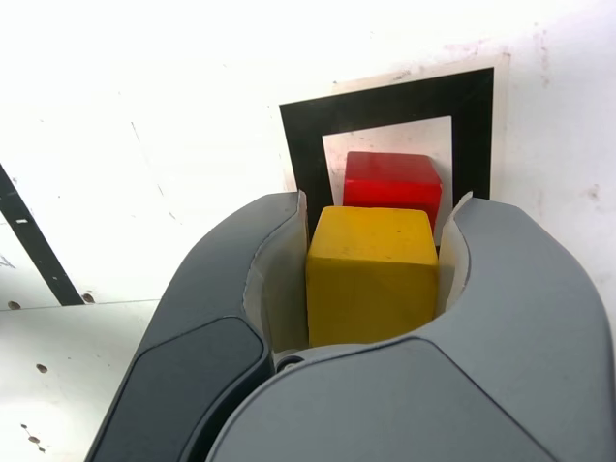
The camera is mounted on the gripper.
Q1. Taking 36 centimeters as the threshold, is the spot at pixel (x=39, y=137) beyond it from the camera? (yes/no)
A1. No.

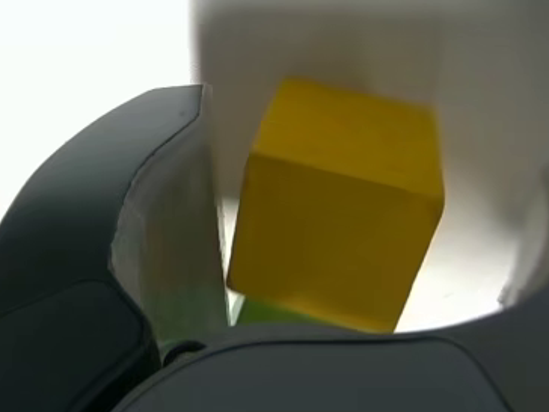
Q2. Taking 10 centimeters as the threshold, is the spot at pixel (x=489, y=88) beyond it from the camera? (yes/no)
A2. Yes.

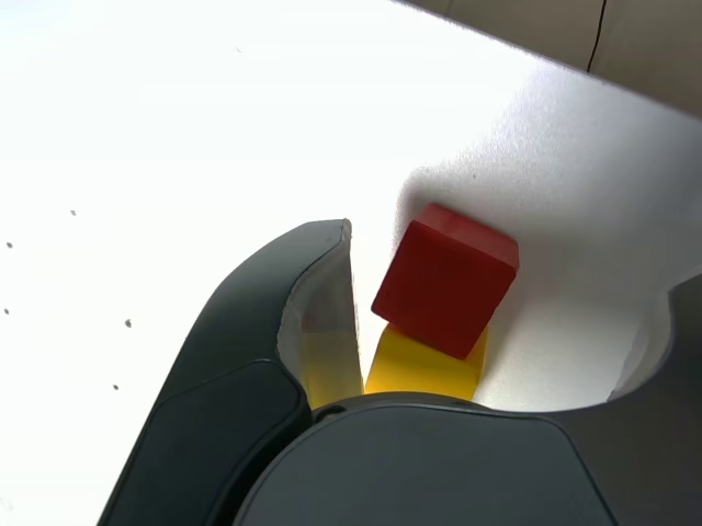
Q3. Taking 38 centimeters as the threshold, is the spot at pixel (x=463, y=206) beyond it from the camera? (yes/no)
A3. No.

